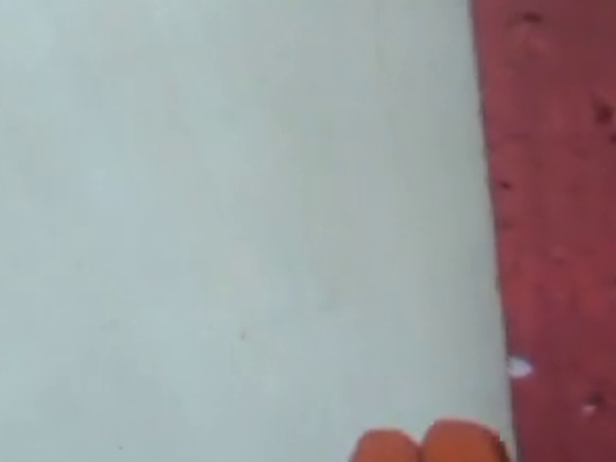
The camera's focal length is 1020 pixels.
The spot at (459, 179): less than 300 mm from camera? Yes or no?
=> yes
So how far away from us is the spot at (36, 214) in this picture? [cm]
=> Its depth is about 17.7 cm.
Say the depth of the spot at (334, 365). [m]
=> Roughly 0.169 m from the viewpoint.
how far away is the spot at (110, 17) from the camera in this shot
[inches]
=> About 6.6 in.
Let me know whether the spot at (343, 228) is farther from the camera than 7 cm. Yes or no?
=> yes
